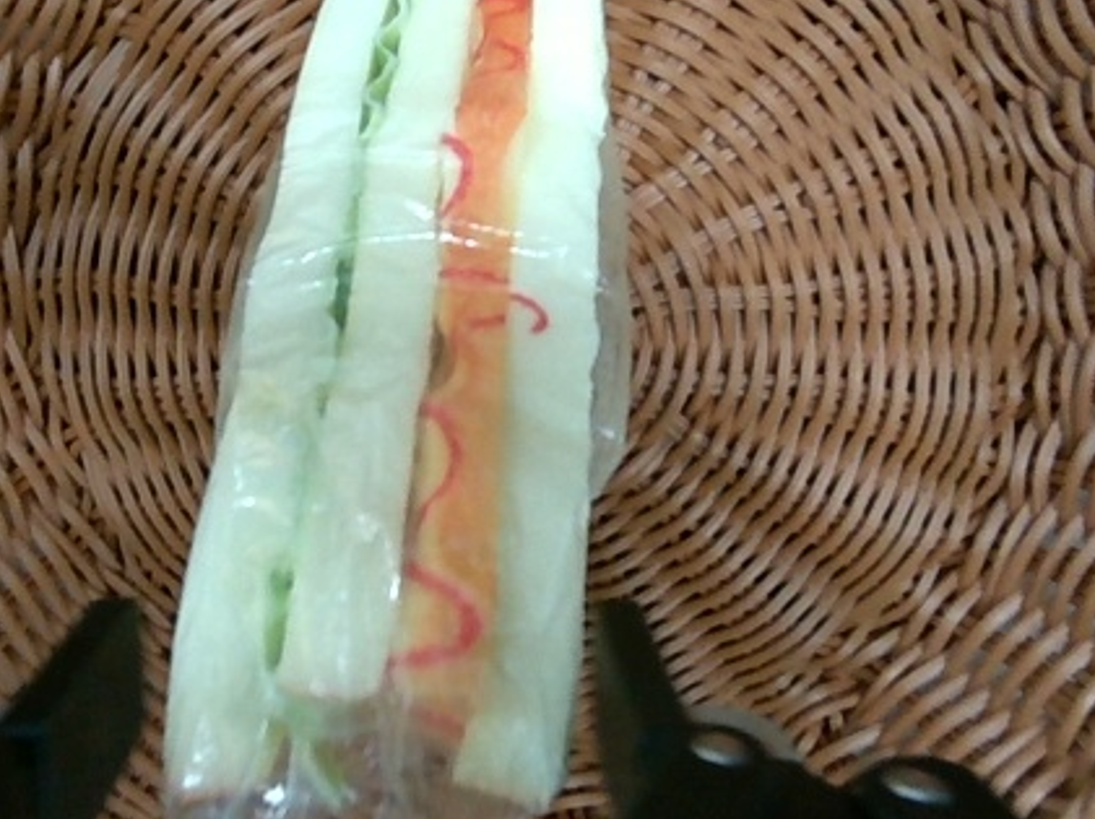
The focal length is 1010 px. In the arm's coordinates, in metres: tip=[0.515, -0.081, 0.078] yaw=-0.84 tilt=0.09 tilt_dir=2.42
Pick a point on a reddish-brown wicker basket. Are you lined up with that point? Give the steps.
Reddish-brown wicker basket: pixel (859, 328)
Spot straight below the gripper: (374, 635)
Error right in the picture ≈ 0.093 m
Error up in the picture ≈ 0.040 m
Picture right, in the arm's axes = (cos(yaw), sin(yaw)) = (cos(-0.84), sin(-0.84)) = (0.667, -0.745)
Picture up, in the arm's axes = (-sin(yaw), cos(yaw)) = (0.745, 0.667)
Move = error right × picture right + error up × picture up = 0.093 × (0.667, -0.745) + 0.040 × (0.745, 0.667) = (0.092, -0.043) m
Goal = tip + move = (0.515, -0.081) + (0.092, -0.043) = (0.607, -0.124) m
Distance to move = √(0.092² + (-0.043)²) = 0.102 m
Lined up (within 0.02 m)? 0.102 ≥ 0.02, so no
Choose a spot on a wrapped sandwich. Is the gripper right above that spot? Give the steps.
Wrapped sandwich: pixel (404, 354)
Spot straight below the gripper: (374, 635)
Error right in the picture ≈ 0.009 m
Error up in the picture ≈ 0.052 m
Picture right, in the arm's axes = (cos(yaw), sin(yaw)) = (cos(-0.84), sin(-0.84)) = (0.667, -0.745)
Picture up, in the arm's axes = (-sin(yaw), cos(yaw)) = (0.745, 0.667)
Move = error right × picture right + error up × picture up = 0.009 × (0.667, -0.745) + 0.052 × (0.745, 0.667) = (0.045, 0.028) m
Goal = tip + move = (0.515, -0.081) + (0.045, 0.028) = (0.560, -0.053) m
Distance to move = √(0.045² + 0.028²) = 0.053 m
Lined up (within 0.02 m)? 0.053 ≥ 0.02, so no
